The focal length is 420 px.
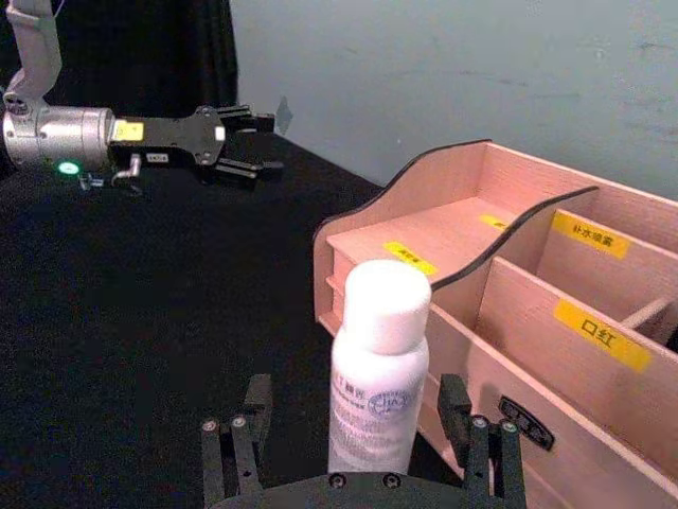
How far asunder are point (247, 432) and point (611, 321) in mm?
191

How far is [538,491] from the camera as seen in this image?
21.2 centimetres

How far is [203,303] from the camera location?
387 mm

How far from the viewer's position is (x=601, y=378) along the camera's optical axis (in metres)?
0.224

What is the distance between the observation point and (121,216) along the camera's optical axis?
0.537 m

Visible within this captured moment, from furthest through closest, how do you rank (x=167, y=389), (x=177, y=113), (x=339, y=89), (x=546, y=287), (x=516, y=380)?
(x=177, y=113) → (x=339, y=89) → (x=167, y=389) → (x=546, y=287) → (x=516, y=380)

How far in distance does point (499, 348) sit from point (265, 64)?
76.6cm

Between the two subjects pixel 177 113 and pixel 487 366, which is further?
pixel 177 113

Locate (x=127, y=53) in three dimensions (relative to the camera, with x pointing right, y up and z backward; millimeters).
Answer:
(-416, 401, -825)

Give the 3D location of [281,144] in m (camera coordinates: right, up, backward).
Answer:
(-0.109, 0.218, -0.825)

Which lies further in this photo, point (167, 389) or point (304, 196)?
point (304, 196)

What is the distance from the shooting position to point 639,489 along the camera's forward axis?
16.2cm

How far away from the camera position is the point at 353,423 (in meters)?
0.189

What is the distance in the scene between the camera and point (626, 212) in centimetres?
29.6

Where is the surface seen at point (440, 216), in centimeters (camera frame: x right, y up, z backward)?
(9.1, 3.3, -36.7)

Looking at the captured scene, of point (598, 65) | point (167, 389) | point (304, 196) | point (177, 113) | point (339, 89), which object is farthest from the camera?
point (177, 113)

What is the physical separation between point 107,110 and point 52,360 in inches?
8.38

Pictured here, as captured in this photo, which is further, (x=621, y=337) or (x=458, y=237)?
(x=458, y=237)

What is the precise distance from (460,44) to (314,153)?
1.206ft

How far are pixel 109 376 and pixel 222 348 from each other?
0.275 ft

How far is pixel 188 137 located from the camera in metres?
0.376

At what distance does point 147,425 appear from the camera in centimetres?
27.4

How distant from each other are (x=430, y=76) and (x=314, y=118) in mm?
290
